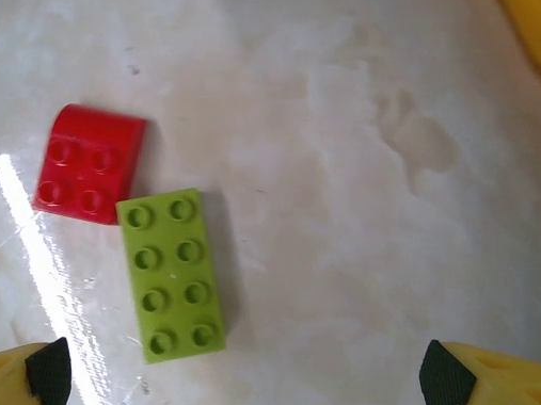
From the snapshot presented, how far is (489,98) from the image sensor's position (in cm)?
19.4

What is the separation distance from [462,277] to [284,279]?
0.08 metres

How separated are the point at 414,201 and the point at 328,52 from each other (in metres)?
0.08

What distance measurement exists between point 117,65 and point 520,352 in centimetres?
21.6

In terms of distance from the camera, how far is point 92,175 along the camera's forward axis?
159mm

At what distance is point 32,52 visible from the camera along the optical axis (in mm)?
179

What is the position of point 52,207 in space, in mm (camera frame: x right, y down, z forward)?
(-84, 2, 156)

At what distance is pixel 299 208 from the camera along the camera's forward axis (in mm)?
184

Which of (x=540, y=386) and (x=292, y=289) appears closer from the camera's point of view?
(x=540, y=386)

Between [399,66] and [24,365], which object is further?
[399,66]

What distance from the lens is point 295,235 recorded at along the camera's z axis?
183 millimetres

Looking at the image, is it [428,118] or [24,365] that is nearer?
[24,365]

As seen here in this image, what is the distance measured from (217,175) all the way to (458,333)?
0.12m

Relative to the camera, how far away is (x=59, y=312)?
0.17m

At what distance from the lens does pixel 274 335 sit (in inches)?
7.07

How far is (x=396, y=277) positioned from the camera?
185 millimetres

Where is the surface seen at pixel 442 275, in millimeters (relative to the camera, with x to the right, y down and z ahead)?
(75, 32, 187)

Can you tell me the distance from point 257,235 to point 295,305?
1.35 inches

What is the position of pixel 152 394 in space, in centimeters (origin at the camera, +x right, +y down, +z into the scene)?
(-5.0, 8.2, 17.3)

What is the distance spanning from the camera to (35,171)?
0.18 m

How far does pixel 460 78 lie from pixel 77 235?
0.601 ft
